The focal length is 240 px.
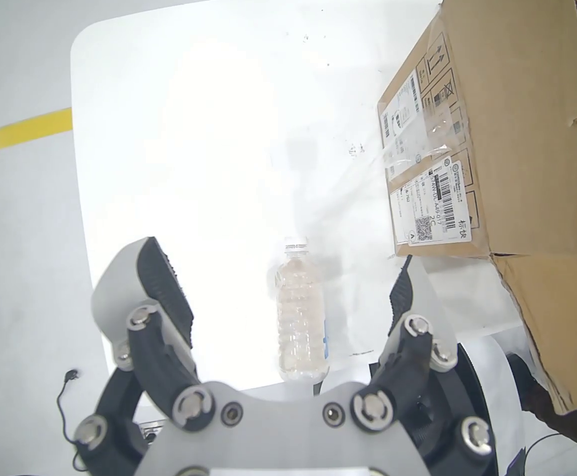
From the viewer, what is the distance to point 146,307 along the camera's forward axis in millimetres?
85

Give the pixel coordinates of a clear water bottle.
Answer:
[297, 318]

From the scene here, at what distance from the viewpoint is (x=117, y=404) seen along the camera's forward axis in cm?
6.6

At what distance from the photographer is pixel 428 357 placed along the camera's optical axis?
75 millimetres

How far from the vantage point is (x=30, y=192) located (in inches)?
12.93

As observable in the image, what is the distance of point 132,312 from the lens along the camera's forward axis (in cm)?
8.3

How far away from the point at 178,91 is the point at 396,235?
385 mm

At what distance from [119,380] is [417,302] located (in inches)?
4.46

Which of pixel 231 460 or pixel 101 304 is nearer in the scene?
pixel 231 460

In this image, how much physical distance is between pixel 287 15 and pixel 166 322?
0.476 metres

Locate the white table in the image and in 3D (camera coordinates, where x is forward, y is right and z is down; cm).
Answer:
[200,128], at (34.8, -12.9, -16.1)

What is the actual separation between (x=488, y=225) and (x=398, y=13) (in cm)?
40.7

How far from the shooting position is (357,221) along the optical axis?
356mm

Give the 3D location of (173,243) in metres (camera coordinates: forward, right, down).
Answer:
(0.336, -0.165, 0.008)

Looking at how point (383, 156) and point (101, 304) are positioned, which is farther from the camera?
point (383, 156)

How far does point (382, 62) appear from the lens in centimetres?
37.3

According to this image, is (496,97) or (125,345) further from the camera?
(496,97)

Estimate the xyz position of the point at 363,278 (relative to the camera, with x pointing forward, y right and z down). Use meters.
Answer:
(0.352, 0.110, 0.059)

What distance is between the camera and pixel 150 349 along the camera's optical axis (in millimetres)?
68
